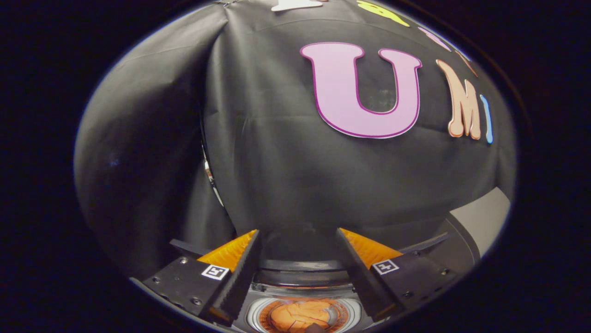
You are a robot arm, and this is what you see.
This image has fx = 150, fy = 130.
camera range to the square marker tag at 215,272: 6 centimeters
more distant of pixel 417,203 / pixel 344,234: pixel 417,203
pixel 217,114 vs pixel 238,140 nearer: pixel 217,114
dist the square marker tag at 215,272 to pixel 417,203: 56 centimeters
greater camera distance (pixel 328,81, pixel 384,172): pixel 384,172
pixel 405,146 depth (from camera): 33 centimeters
